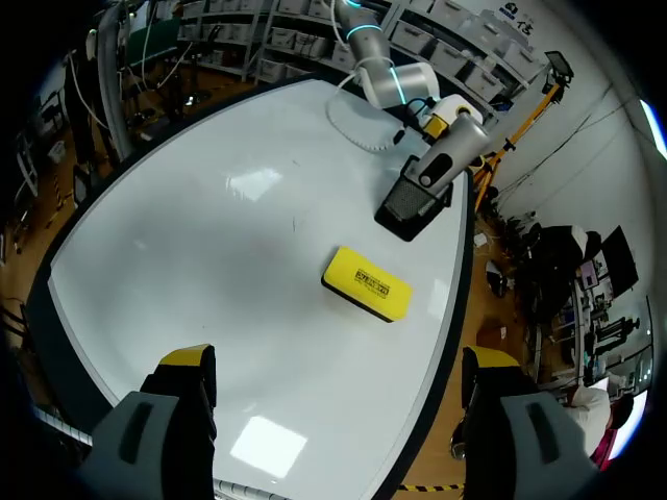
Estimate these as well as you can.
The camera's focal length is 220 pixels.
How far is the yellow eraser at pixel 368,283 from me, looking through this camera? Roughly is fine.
about 27 cm
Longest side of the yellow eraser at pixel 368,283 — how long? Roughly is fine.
about 12 cm
